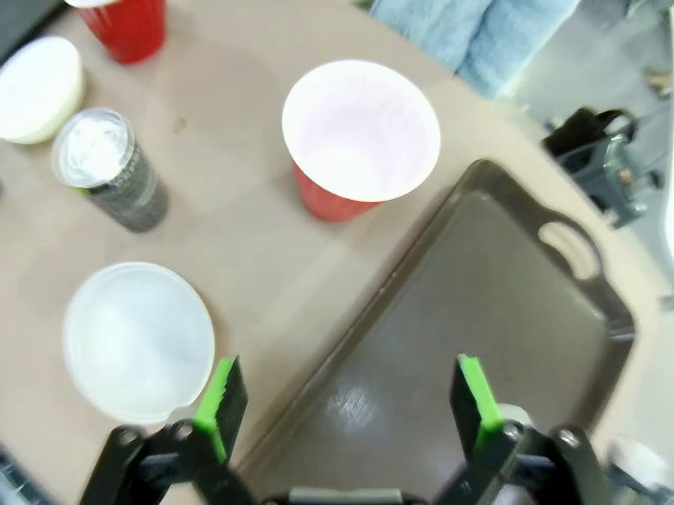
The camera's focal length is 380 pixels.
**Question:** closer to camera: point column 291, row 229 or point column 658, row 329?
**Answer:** Point column 291, row 229.

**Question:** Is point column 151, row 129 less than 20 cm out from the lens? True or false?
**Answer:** false

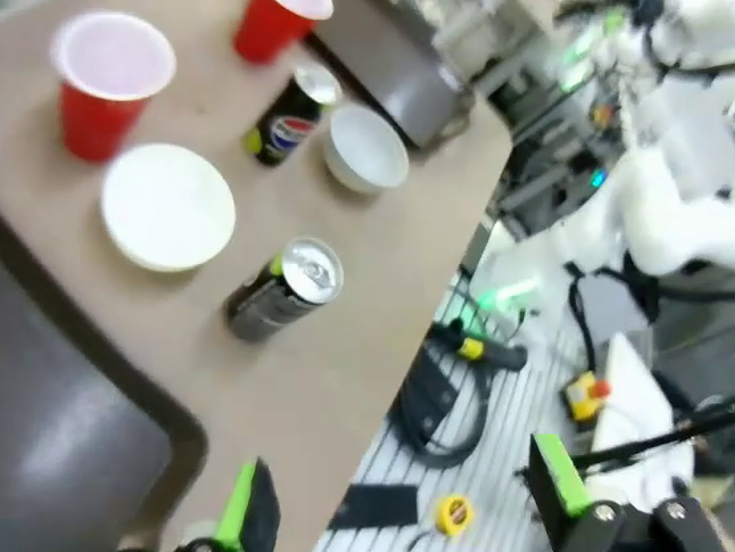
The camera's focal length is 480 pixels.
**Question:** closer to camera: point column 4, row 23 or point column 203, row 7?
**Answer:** Point column 4, row 23.

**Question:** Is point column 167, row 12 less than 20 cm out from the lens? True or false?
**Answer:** false

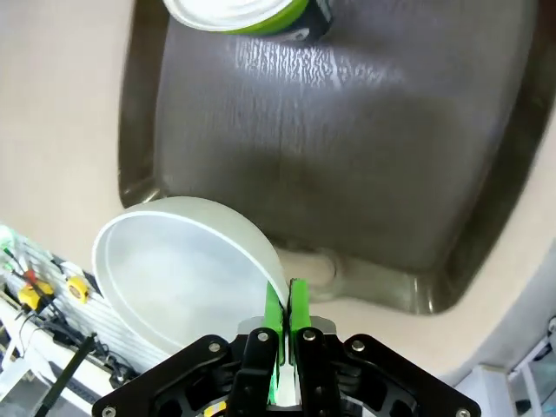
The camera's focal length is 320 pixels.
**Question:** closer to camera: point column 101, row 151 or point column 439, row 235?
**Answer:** Point column 439, row 235.

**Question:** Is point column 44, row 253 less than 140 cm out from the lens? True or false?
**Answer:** true

